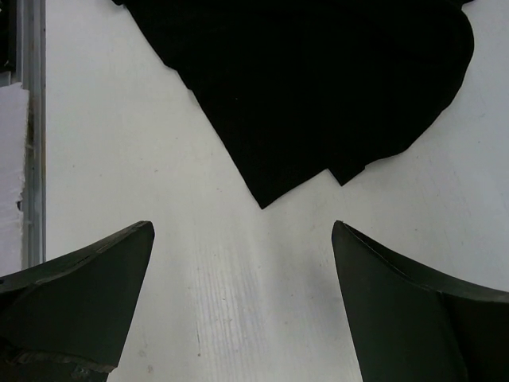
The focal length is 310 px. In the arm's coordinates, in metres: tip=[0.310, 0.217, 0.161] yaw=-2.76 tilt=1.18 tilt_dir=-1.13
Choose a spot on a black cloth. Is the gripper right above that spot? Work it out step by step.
Black cloth: pixel (308, 87)
Spot straight below the gripper: (271, 258)
Gap right in the picture ~ 0.040 m
Gap up in the picture ~ 0.158 m
Picture right, in the arm's axes = (cos(yaw), sin(yaw)) = (cos(-2.76), sin(-2.76)) = (-0.928, -0.372)
Picture up, in the arm's axes = (-sin(yaw), cos(yaw)) = (0.372, -0.928)
Move = gap right * picture right + gap up * picture up = 0.040 * (-0.928, -0.372) + 0.158 * (0.372, -0.928) = (0.022, -0.162) m
Target = tip + move = (0.310, 0.217) + (0.022, -0.162) = (0.332, 0.055) m
Distance to move = sqrt(0.022**2 + (-0.162)**2) = 0.163 m
Lined up (within 0.02 m)? 0.163 >= 0.02, so no
